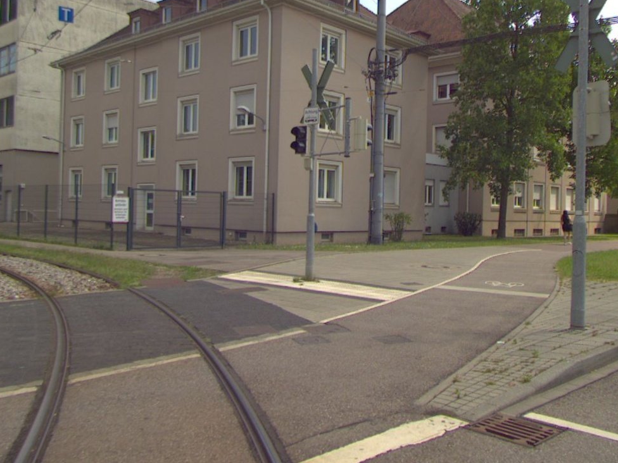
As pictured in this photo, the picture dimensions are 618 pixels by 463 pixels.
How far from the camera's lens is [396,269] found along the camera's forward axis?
14.7 meters

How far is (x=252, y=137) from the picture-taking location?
26818 millimetres

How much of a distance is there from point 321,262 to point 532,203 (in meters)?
35.2

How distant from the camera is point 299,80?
26.4m

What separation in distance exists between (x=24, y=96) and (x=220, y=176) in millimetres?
24058

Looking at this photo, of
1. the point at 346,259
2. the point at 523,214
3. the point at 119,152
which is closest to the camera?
the point at 346,259

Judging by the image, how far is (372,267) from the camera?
15029 mm

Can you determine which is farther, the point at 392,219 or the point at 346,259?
the point at 392,219

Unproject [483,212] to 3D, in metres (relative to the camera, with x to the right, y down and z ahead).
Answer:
(11.57, -1.21, 41.87)

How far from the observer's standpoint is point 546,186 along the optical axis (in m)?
49.1

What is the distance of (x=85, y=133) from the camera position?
121 ft

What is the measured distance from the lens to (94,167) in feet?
119

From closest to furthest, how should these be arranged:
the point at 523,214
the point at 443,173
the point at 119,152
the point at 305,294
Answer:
the point at 305,294
the point at 119,152
the point at 443,173
the point at 523,214

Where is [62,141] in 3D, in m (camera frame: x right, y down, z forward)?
(-15.40, -5.43, 38.87)

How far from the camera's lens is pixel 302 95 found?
26590 millimetres

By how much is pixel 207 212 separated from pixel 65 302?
776 inches

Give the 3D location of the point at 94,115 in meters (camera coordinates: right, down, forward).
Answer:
(-12.51, -6.53, 36.21)

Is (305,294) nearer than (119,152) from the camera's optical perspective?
Yes

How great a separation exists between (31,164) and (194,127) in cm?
1858

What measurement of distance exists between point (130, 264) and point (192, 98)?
660 inches

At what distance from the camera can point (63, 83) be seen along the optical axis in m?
38.7

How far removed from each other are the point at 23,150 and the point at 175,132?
65.1 ft

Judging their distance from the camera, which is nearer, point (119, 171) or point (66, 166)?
point (119, 171)
